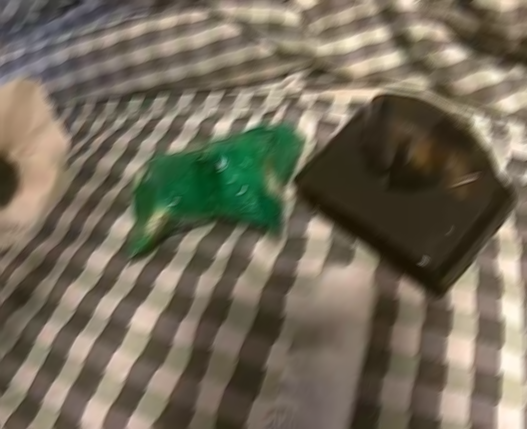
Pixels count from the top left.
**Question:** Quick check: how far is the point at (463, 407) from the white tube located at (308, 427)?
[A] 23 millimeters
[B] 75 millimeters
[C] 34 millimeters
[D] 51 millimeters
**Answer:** D

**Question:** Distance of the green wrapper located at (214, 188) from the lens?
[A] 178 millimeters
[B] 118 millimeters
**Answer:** A

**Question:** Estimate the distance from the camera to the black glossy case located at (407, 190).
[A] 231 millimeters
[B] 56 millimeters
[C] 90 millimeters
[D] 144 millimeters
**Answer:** D

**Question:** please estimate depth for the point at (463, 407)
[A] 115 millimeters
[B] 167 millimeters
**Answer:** A

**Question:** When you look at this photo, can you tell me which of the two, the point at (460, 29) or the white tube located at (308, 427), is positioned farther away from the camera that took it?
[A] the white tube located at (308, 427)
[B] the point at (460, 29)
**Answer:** B

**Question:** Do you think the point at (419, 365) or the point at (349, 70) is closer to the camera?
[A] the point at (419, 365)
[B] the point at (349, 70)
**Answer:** A

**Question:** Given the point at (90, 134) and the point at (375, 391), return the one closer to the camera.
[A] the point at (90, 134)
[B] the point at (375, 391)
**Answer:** B

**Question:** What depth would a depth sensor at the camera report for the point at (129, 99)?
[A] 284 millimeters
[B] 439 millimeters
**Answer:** A

